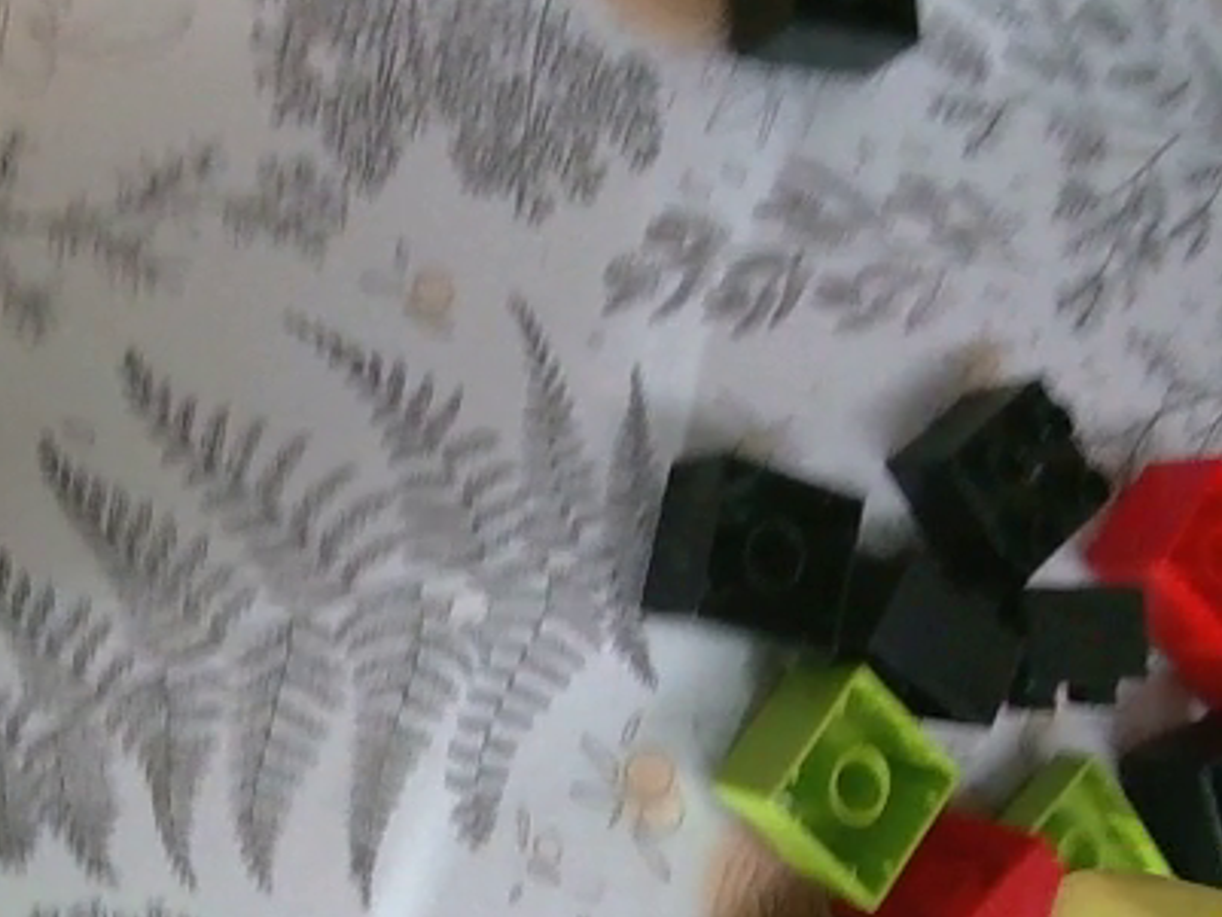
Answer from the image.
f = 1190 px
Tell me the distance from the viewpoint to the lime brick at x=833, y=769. 8.5 inches.
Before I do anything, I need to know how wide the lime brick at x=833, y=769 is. 1.4 inches.
